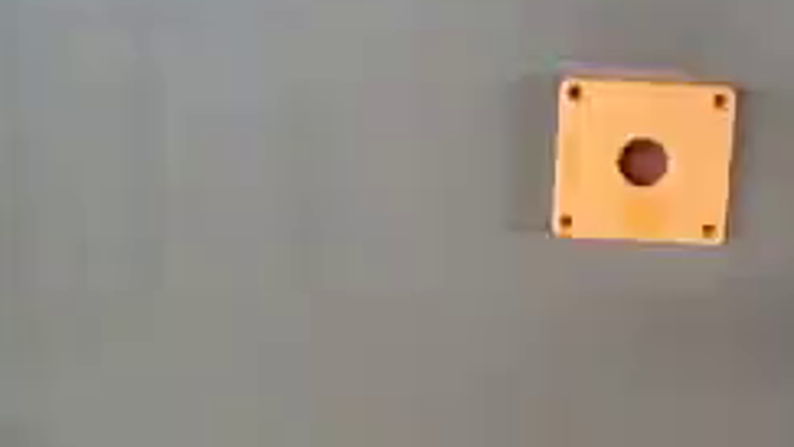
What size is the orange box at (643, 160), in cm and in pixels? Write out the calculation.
Actual size ≈ 7.8 cm
Edges: (555, 156), (731, 165)
Size in the image = √((731 − 555)² + (165 − 156)²) = 176 px
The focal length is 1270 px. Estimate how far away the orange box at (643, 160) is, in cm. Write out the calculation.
Depth = focal length × actual size / size in the image = 1270 × 7.8 / 176 = 56.3 cm
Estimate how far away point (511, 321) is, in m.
0.612
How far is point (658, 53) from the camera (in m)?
0.588
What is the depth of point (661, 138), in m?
0.563
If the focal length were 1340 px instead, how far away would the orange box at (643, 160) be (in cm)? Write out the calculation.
Depth = focal length × actual size / size in the image = 1340 × 7.8 / 176 = 59.4 cm
